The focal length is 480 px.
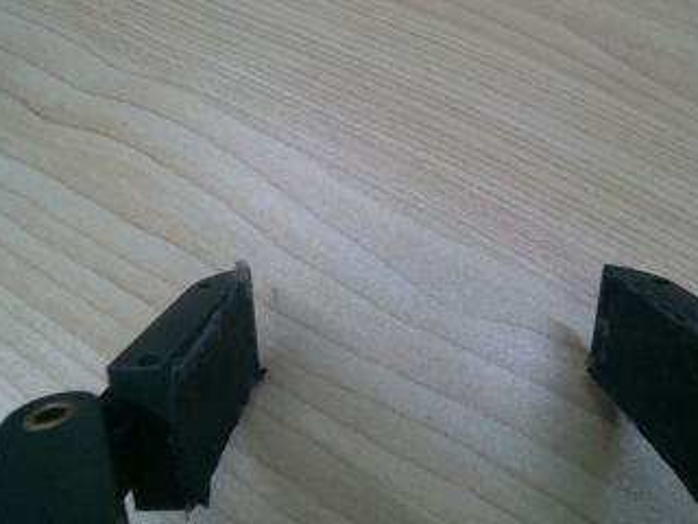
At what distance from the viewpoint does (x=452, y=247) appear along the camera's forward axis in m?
0.121

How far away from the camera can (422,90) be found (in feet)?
0.491

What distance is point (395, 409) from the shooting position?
0.337 feet

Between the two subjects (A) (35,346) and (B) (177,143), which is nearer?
(A) (35,346)

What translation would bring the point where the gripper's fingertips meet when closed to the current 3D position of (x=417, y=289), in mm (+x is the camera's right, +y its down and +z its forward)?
(0, 0, 5)

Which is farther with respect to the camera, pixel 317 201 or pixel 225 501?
pixel 317 201

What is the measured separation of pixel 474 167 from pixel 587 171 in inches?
1.28

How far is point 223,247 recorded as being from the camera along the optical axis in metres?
0.125

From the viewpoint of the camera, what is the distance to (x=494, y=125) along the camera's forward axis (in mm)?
141

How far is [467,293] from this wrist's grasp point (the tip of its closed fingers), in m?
0.013

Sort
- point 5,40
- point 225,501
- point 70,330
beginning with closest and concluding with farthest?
point 225,501, point 70,330, point 5,40

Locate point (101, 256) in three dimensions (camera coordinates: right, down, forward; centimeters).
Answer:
(-6.3, -0.1, 12.6)

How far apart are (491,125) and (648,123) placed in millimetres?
50

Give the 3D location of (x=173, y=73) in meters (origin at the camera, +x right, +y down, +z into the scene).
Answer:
(-0.057, -0.062, 0.159)

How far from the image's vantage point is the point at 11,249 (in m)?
0.130

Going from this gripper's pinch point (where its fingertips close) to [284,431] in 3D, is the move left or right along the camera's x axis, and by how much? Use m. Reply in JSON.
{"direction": "left", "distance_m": 0.031}

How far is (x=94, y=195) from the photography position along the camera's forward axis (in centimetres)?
13.7

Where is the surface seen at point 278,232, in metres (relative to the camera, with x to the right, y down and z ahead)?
(-0.018, -0.008, 0.127)

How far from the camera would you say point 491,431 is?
0.324ft

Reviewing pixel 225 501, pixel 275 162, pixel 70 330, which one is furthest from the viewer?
pixel 275 162

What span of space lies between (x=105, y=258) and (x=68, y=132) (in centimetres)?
5.1

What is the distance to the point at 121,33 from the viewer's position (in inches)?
6.82

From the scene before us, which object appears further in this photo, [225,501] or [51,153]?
[51,153]

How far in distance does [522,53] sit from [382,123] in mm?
57

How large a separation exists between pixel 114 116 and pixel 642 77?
169mm

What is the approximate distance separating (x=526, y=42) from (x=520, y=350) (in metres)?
0.111

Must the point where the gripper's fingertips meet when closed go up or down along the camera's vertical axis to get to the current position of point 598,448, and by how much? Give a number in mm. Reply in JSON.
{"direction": "down", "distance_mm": 34}
